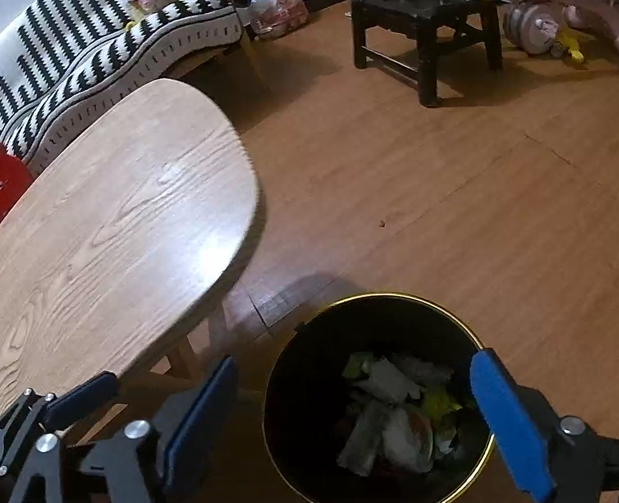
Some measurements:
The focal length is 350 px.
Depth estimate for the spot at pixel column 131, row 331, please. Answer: Roughly 21.5 cm
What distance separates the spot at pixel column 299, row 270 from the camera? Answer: Roughly 75.0 cm
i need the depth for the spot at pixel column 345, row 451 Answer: Roughly 45.1 cm
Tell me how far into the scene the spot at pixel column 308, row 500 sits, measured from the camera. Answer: Roughly 27.3 cm
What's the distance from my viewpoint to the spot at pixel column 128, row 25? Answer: Roughly 111.4 cm
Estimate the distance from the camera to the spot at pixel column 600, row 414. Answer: Roughly 38.8 cm
